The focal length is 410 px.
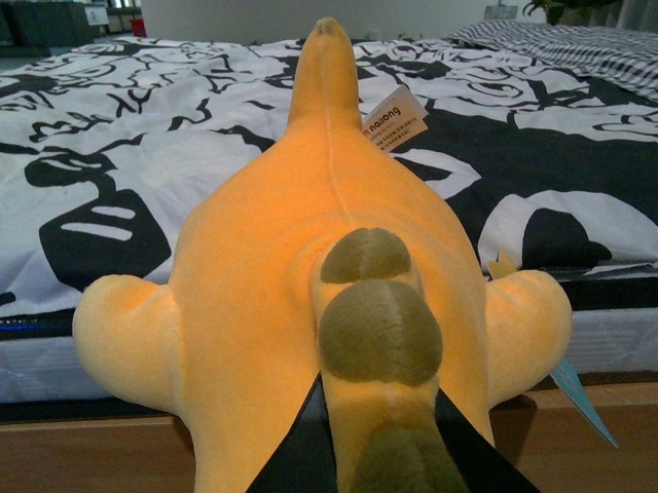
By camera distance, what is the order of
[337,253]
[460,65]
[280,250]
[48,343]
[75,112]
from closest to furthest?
[337,253] < [280,250] < [48,343] < [75,112] < [460,65]

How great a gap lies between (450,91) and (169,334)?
55.0 cm

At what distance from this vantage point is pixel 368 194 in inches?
5.59

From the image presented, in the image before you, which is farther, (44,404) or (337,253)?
(44,404)

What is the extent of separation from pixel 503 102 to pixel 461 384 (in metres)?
0.502

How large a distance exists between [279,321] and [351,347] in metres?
0.043

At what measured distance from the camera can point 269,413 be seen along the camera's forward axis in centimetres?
9.8

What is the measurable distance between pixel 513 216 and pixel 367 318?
0.221 meters

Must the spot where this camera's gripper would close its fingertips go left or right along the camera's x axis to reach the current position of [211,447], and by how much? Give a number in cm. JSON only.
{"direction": "left", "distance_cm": 3.9}

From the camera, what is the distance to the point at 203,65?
2.621 feet

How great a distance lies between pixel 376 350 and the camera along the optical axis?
0.210ft

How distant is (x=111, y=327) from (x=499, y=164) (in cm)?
29.2

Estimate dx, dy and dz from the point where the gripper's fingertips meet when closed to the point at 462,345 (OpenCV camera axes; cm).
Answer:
(2.9, 0.4, 1.2)

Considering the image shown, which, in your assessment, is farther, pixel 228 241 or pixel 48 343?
pixel 48 343

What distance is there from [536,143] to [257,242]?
33.4 centimetres

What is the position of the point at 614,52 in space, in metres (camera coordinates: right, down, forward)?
(0.463, -0.321, 0.657)

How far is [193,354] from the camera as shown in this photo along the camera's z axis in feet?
0.403

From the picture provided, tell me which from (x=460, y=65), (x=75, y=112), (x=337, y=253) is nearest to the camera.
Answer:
(x=337, y=253)

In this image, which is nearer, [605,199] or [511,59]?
[605,199]

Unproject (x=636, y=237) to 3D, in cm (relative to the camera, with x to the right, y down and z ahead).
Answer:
(18.8, -0.8, 24.7)

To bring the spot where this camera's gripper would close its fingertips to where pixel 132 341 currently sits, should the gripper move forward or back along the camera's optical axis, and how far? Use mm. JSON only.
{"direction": "forward", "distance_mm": 38}

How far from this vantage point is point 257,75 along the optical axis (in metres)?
0.759

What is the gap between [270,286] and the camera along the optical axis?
0.367 ft

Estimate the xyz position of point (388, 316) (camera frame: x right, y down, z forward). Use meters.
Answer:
(0.010, 0.011, 0.066)

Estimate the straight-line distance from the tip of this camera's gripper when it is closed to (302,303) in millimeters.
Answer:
17

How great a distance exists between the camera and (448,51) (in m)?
0.968

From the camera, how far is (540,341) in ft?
0.502
